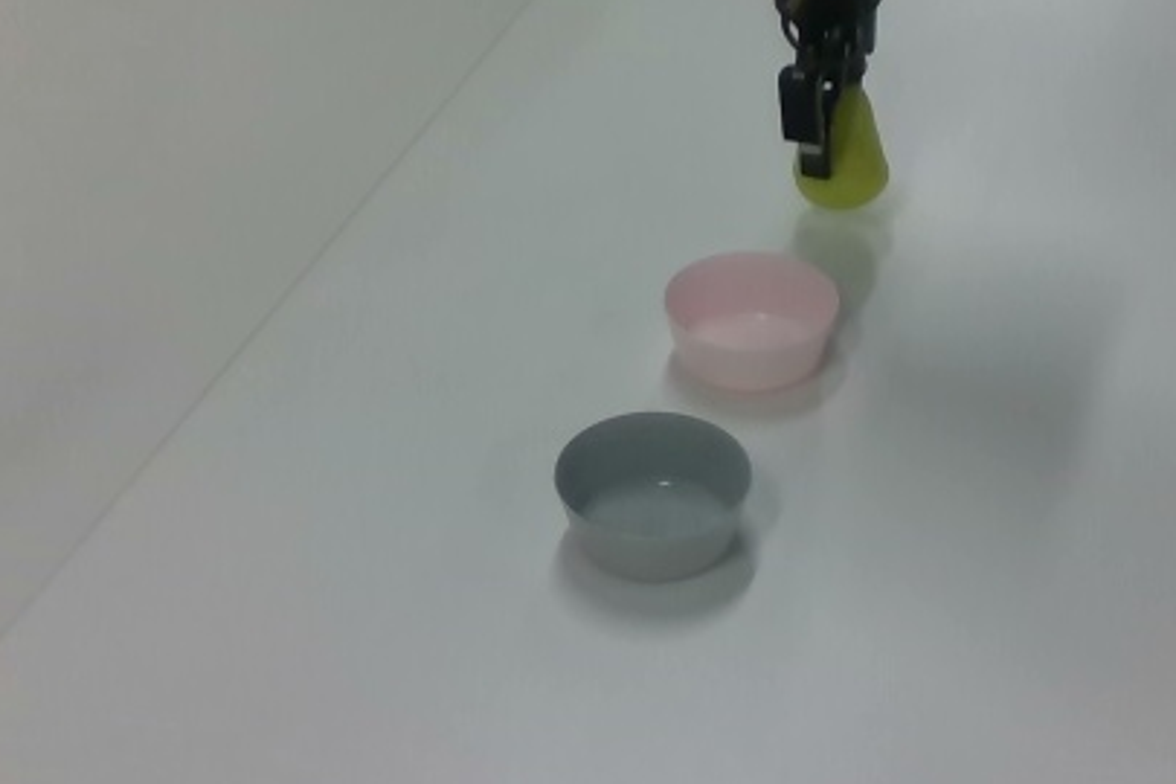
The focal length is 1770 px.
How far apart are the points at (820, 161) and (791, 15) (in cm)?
11.1
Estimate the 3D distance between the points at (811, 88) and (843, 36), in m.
0.06
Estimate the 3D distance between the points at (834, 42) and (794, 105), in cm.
5.4
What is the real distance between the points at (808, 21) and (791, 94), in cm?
5.0
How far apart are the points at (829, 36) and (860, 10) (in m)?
0.03
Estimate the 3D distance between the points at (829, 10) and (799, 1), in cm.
2.1
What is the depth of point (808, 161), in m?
1.27
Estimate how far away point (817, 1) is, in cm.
119.1
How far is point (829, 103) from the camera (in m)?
1.24
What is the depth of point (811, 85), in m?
1.20
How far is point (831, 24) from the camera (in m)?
1.20
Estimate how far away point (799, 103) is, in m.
1.21
